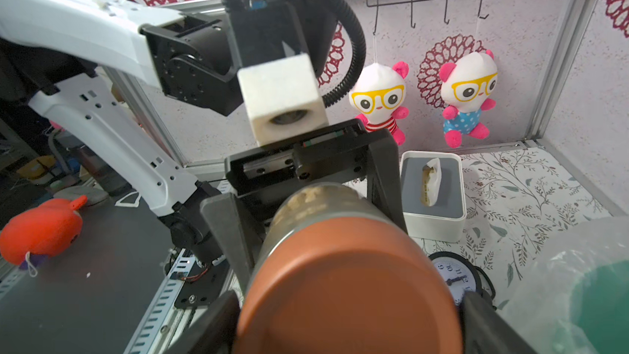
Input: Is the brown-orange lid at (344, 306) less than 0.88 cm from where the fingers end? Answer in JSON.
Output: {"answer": false}
